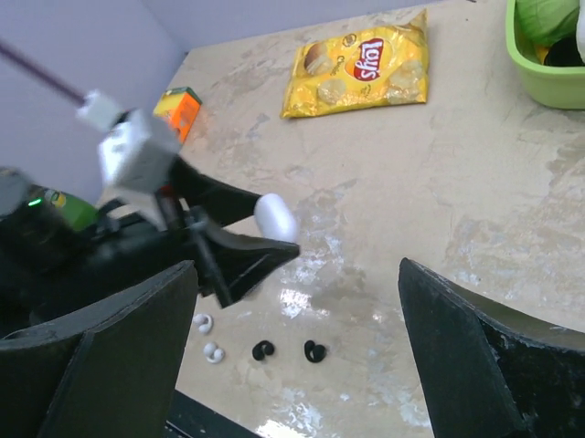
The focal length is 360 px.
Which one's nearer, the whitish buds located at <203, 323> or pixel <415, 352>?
Pixel <415, 352>.

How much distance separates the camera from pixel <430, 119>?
49.1 cm.

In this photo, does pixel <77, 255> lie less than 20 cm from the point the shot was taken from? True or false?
False.

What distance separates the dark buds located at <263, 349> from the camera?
43.4 cm.

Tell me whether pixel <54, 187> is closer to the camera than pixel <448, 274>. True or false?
False.

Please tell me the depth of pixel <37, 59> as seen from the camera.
67.5 cm.

